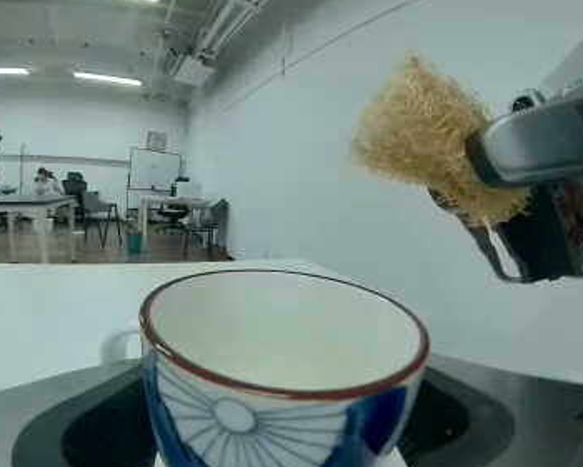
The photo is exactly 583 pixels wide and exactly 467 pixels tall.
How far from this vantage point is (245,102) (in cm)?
289.5

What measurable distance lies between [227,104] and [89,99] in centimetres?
358.6

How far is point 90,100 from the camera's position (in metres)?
4.09

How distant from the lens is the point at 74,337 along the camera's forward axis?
17.4cm

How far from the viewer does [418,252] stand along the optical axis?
125.5cm

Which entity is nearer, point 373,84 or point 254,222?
point 373,84

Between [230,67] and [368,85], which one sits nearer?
[368,85]

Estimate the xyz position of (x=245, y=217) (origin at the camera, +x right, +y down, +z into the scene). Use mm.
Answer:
(-526, -184, 2865)

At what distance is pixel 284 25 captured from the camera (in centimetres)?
220.9

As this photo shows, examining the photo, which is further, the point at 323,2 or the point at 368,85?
the point at 323,2

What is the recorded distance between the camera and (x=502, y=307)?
2.971ft

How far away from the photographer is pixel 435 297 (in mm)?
1171

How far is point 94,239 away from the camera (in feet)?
10.71

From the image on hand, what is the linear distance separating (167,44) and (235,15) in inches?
61.87

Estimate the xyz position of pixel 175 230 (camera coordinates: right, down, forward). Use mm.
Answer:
(-2325, -49, 4767)

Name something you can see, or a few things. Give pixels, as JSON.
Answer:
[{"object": "white cup", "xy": [282, 384]}]

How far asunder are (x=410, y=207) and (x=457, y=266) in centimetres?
38.7

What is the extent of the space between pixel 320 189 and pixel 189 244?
2.81 metres
